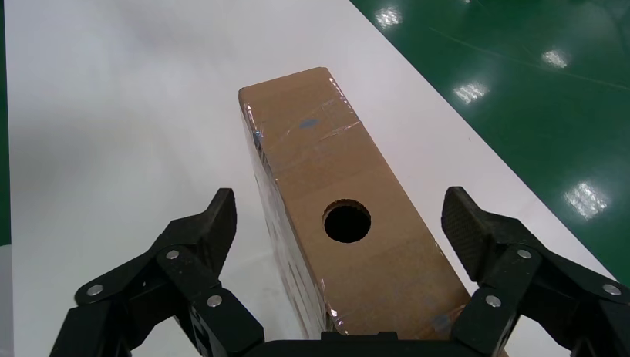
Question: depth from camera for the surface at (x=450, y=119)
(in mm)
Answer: I'd estimate 442 millimetres.

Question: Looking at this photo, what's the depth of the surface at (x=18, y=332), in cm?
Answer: Estimated at 33.2 centimetres.

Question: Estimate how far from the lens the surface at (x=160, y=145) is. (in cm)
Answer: Depth: 43.8 centimetres.

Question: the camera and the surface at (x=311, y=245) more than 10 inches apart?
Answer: no

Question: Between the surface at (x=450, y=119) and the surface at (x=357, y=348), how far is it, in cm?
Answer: Somewhere around 42.7 centimetres.

